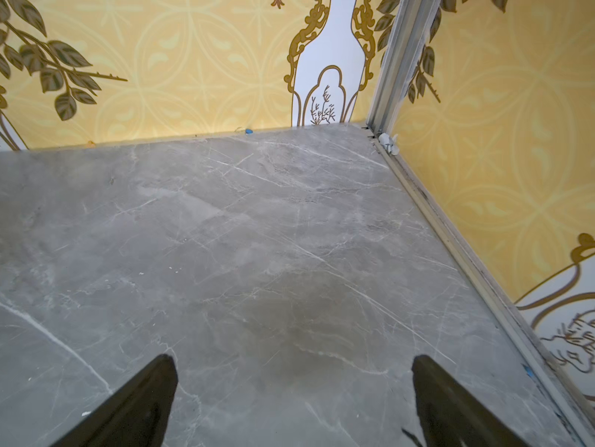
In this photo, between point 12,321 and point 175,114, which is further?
point 175,114

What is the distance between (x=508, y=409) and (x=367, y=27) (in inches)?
18.94

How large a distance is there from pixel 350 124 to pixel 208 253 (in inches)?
13.52

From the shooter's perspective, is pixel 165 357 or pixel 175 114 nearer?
pixel 165 357

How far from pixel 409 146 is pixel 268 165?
262mm

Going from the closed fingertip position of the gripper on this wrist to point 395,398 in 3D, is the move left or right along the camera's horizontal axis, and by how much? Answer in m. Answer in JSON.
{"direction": "right", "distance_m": 0.086}

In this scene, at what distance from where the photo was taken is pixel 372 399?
21.3 centimetres

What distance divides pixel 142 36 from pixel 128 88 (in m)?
0.07

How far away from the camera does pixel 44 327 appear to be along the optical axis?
0.22 m

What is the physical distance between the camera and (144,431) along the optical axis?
3.10 inches

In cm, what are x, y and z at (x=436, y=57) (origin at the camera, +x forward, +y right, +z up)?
(38.3, 20.7, 23.1)

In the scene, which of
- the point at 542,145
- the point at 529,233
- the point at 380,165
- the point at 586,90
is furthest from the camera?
the point at 380,165

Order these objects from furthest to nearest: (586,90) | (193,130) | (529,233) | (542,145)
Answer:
(193,130) > (529,233) > (542,145) > (586,90)

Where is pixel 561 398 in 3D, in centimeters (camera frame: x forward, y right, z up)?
(25.4, 26.0, -16.1)

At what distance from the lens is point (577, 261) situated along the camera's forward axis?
259 mm

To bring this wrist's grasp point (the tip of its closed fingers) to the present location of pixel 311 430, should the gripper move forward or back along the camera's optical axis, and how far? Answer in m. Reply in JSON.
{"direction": "forward", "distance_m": 0.102}

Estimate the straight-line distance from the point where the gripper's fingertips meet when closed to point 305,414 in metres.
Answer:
0.14

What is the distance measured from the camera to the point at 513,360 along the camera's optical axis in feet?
0.80

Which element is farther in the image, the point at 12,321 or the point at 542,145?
the point at 542,145

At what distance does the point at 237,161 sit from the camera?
385mm

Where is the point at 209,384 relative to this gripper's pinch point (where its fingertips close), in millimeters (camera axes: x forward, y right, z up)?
(113, -71, -75)

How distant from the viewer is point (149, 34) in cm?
33.7

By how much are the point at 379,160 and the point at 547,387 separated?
316mm

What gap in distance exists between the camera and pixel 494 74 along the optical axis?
30.9 centimetres

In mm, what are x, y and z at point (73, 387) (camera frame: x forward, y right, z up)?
(196, -182, -124)

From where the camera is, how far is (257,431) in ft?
0.63

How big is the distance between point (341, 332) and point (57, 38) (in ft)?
1.58
